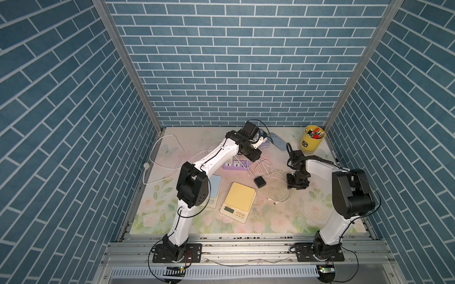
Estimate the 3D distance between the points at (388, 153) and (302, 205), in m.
0.442
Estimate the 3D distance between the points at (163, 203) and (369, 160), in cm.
106.2
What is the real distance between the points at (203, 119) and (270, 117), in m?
0.460
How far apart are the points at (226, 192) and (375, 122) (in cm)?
80.5
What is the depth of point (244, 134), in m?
0.723
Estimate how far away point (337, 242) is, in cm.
63.4
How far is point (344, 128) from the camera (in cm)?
107.5
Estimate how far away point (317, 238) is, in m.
0.682
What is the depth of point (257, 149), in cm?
81.1
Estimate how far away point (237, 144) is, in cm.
64.2
